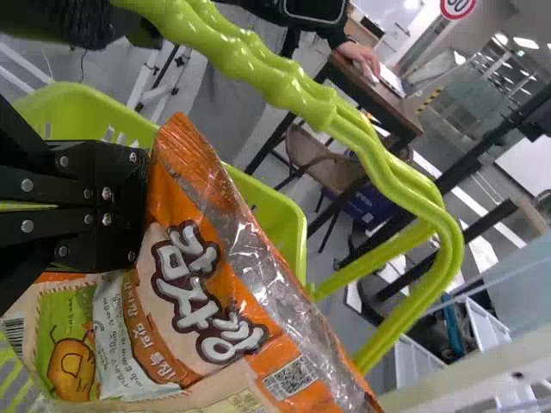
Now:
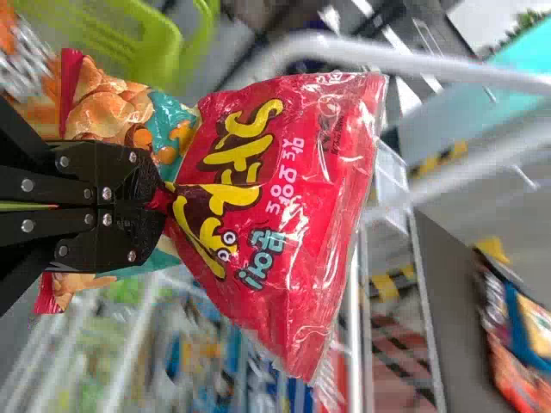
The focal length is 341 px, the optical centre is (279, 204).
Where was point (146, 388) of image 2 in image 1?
out of view
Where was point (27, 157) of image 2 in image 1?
on the gripper
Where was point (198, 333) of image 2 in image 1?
out of view
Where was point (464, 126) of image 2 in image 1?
out of view
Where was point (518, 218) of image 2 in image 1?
out of view
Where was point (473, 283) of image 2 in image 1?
out of view
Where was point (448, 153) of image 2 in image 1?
out of view
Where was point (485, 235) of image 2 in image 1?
out of view
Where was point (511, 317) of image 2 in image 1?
out of view
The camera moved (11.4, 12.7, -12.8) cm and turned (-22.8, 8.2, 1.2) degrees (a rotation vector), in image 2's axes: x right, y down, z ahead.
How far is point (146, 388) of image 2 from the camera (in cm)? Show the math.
In image 1: out of view, so can't triangulate
Depth by eye ≈ 40.8 cm
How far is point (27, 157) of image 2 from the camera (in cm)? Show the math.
In image 1: it moves with the camera, so can't triangulate
Depth by eye ≈ 10.4 cm
